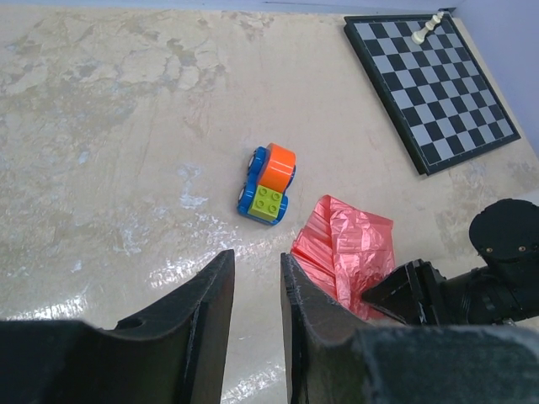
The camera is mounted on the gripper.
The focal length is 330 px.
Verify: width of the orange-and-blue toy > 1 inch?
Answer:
Yes
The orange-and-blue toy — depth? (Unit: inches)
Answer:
14.9 inches
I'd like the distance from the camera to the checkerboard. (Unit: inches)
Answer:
23.8 inches
